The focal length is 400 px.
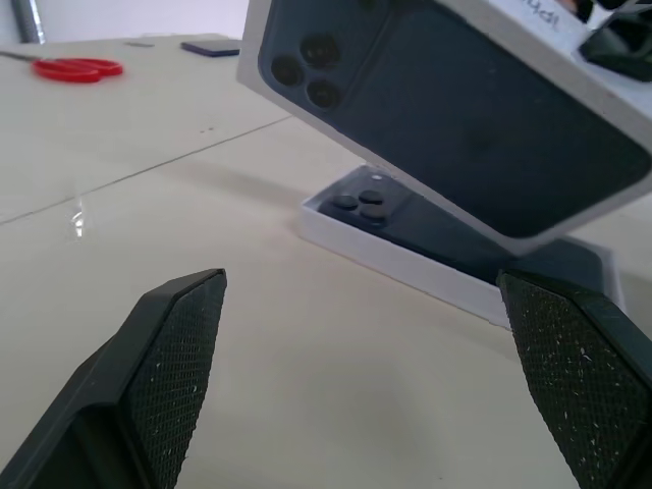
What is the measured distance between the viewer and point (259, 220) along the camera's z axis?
0.828ft

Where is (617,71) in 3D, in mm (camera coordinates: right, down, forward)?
(92, -55, 125)

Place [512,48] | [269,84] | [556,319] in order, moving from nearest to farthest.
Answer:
[556,319] < [512,48] < [269,84]

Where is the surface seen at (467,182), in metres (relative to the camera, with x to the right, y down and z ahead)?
(0.060, -0.027, 0.170)

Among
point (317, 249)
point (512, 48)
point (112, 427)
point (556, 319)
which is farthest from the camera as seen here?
point (317, 249)

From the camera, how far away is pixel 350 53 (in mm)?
148

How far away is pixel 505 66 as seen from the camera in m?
0.13

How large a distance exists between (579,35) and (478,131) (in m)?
0.04

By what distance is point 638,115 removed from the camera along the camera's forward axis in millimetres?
127

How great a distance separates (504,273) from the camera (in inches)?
3.97

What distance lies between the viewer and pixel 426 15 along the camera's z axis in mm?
129

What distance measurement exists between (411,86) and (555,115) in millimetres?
51

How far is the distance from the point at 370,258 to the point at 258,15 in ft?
0.41

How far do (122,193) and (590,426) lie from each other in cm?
26.8

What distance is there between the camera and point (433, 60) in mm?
138

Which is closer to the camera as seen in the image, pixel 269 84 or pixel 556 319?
pixel 556 319

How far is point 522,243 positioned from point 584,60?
0.287ft

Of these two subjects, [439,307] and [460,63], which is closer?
[460,63]

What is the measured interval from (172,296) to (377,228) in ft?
0.49

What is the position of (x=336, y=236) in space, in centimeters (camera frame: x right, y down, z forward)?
(0.6, -0.5, 22.4)

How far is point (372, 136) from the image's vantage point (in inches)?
6.71

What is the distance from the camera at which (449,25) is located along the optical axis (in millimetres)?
128
